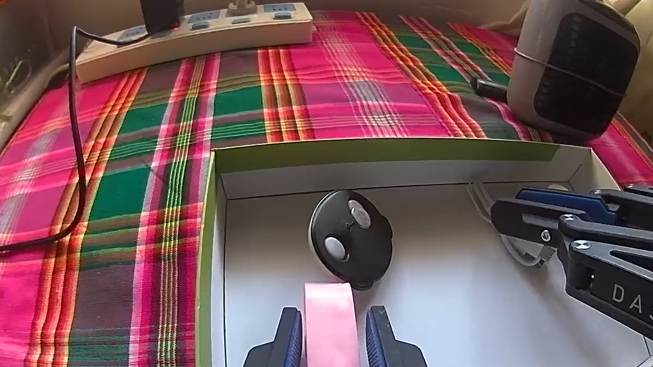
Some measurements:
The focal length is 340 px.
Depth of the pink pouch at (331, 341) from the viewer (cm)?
Estimated at 10.8 cm.

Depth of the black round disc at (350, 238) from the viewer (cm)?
Estimated at 13.6 cm.

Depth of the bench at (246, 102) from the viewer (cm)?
Estimated at 22.6 cm.

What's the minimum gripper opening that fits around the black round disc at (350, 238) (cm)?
About 4.1 cm.

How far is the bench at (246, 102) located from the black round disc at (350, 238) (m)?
About 0.150 m.

